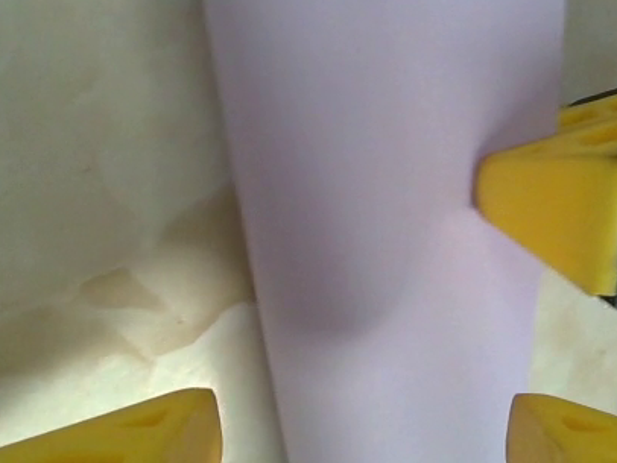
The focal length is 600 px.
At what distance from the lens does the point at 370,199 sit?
12.8cm

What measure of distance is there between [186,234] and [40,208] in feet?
0.087

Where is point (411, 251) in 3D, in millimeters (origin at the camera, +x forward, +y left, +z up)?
(137, -24, -4)

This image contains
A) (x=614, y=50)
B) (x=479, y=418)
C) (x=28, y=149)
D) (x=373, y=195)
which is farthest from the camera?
(x=614, y=50)

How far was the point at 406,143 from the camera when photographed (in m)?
0.128

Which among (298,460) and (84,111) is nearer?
(84,111)

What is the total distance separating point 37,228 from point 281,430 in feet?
0.230

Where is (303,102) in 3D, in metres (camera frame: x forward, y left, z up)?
(0.117, 0.001, 0.025)

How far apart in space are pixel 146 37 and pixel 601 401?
0.205m

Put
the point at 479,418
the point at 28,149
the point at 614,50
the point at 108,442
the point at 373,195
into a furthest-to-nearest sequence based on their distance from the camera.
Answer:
the point at 614,50, the point at 479,418, the point at 373,195, the point at 28,149, the point at 108,442

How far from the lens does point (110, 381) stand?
116 mm

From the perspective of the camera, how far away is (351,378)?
13.9cm

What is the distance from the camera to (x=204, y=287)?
0.123 metres

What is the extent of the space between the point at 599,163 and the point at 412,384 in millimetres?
69

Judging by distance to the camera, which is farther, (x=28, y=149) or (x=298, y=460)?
(x=298, y=460)

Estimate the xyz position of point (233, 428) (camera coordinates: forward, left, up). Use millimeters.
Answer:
(132, 16, -42)

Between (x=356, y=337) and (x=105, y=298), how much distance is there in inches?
2.15

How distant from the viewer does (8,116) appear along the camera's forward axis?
9.9cm

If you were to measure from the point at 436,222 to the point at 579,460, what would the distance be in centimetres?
7.6

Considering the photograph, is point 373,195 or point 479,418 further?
point 479,418

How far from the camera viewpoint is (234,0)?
4.36 inches

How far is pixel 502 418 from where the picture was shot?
0.169 m

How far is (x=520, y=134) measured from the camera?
141 mm
